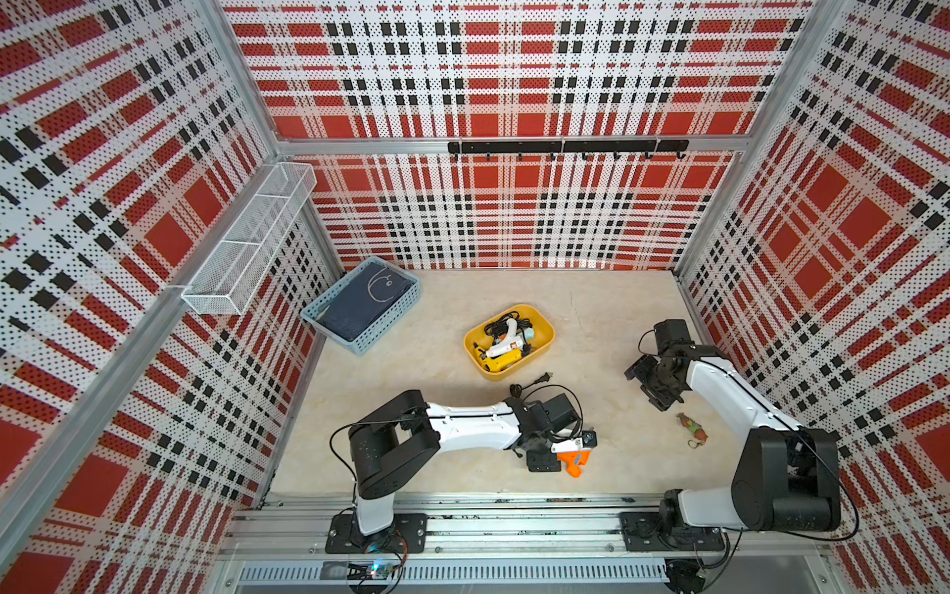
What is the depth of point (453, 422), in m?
0.511
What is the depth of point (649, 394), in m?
0.798
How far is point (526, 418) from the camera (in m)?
0.626
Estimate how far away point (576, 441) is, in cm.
73.9
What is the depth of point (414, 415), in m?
0.513
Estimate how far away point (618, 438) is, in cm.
87.8
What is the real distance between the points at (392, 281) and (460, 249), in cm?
26.9
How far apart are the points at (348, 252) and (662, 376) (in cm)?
101.9
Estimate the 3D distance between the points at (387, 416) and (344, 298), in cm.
69.6
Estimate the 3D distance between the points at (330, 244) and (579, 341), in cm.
85.5
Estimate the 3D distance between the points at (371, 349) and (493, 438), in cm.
60.1
